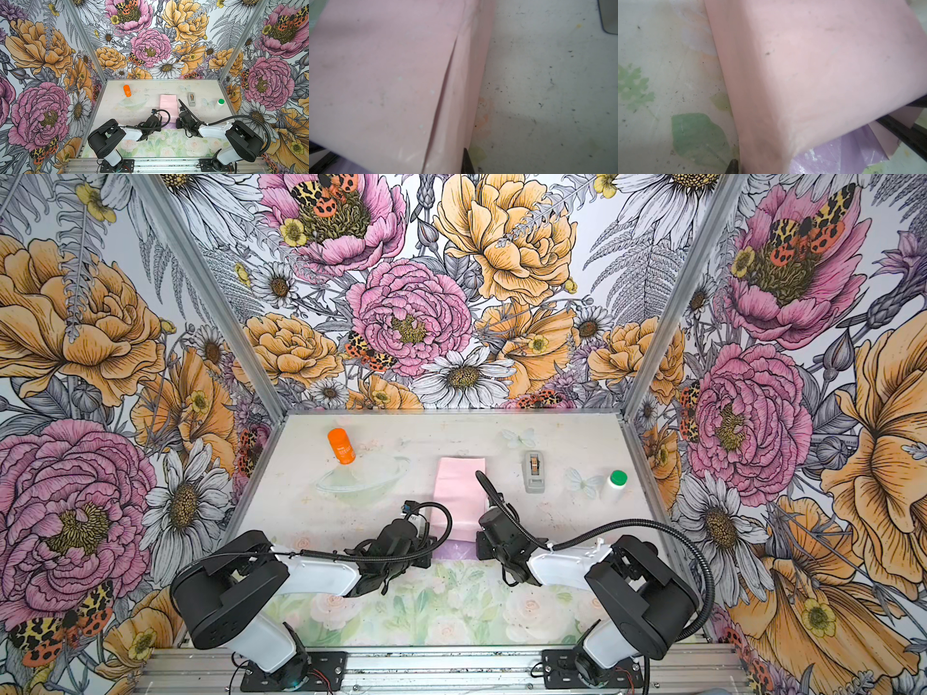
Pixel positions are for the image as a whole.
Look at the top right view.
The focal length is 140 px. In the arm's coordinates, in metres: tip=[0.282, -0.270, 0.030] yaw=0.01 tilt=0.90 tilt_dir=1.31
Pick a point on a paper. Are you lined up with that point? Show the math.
Paper: pixel (807, 52)
Spot straight below the gripper: (748, 168)
Offset right in the picture: about 0.000 m
Offset up in the picture: about 0.043 m
Picture right, in the arm's axes = (cos(yaw), sin(yaw)) = (cos(0.01), sin(0.01)) = (1.000, 0.010)
Picture up, in the arm's axes = (-sin(yaw), cos(yaw)) = (-0.010, 1.000)
Move = offset right * picture right + offset up * picture up = 0.000 * (1.000, 0.010) + 0.043 * (-0.010, 1.000) = (0.000, 0.043) m
Goal = tip + move = (0.282, -0.270) + (0.000, 0.043) = (0.282, -0.227) m
Length of the move = sqrt(0.000^2 + 0.043^2) = 0.043 m
Lined up (within 0.02 m)? 0.043 >= 0.02, so no
